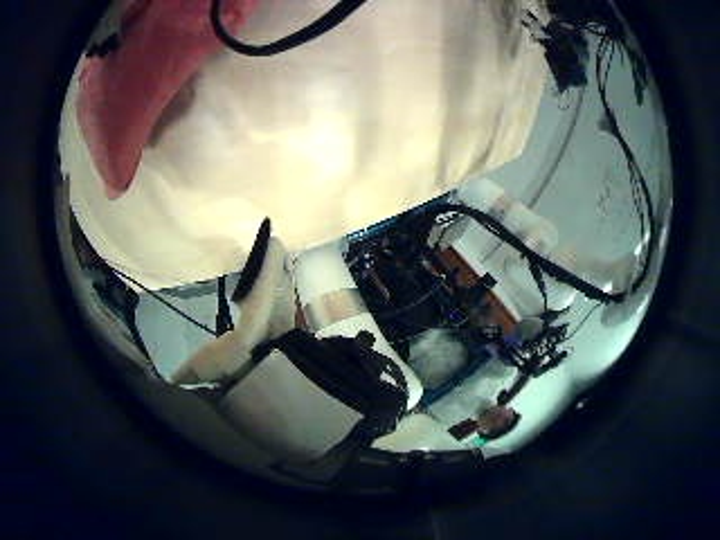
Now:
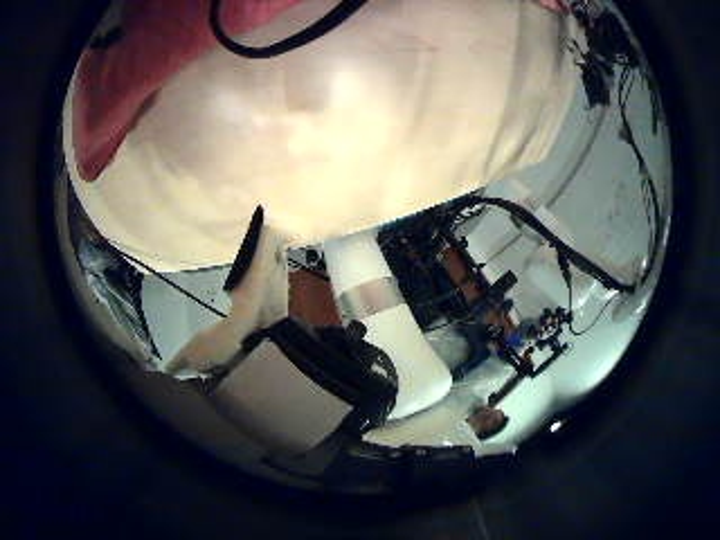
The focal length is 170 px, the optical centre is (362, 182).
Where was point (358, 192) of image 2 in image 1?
[306, 207]
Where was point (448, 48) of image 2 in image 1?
[367, 62]
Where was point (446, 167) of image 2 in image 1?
[397, 176]
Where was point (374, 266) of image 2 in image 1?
[337, 276]
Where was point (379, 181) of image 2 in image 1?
[324, 195]
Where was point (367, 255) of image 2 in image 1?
[329, 265]
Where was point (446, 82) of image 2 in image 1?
[371, 95]
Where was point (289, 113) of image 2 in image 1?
[226, 145]
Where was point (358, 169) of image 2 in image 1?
[300, 186]
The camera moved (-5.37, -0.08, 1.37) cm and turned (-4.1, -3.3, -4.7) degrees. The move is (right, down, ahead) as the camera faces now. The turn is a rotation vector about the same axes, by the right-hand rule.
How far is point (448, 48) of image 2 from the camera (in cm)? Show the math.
Same point in image 1: (367, 62)
Lens distortion: too large to triangulate
Estimated depth ≈ 11.2 cm
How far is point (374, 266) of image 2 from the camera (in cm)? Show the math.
Same point in image 1: (337, 276)
Lens distortion: too large to triangulate
Estimated depth ≈ 23.0 cm
